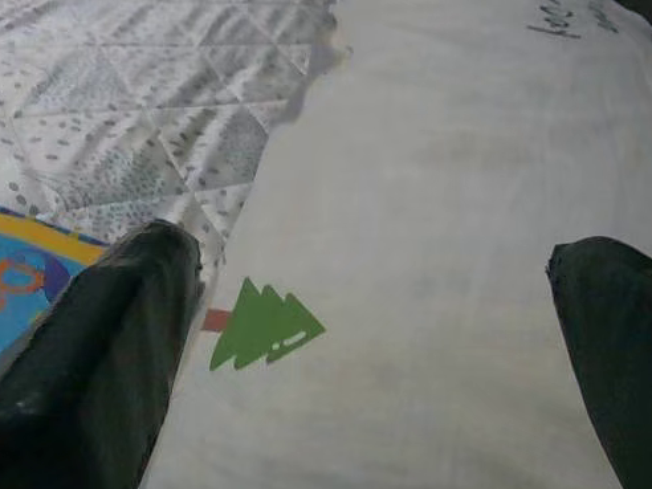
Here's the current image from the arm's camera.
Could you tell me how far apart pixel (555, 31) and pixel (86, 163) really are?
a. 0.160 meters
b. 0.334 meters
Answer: b.
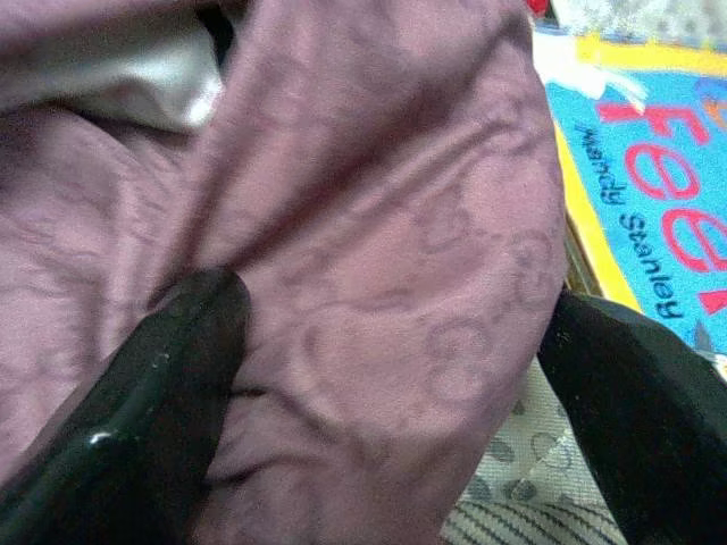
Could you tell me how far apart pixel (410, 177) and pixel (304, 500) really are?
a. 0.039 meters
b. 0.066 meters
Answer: b.
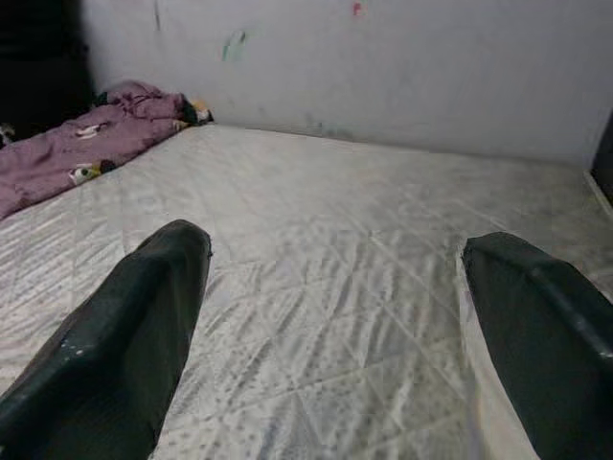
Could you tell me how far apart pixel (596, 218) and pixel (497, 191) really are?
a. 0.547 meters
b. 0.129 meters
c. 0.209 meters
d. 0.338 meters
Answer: c.
